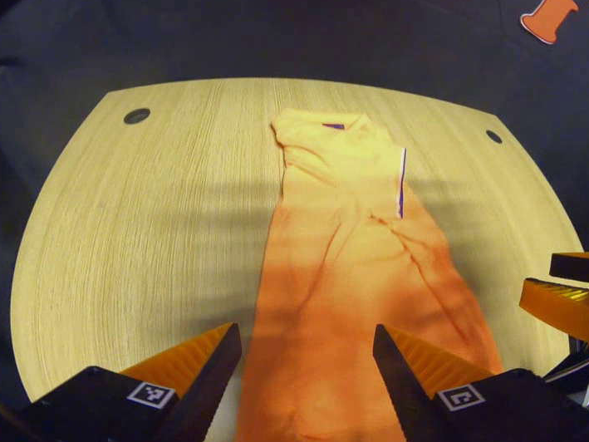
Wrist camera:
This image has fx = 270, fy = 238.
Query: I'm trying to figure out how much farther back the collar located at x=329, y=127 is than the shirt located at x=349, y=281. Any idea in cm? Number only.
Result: 12.0
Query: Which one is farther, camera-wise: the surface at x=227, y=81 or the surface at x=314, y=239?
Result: surface at x=227, y=81
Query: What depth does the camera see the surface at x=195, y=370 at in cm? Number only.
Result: 9.3
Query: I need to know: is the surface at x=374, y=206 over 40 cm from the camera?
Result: Nope
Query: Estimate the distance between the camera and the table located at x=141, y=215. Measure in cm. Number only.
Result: 26.1
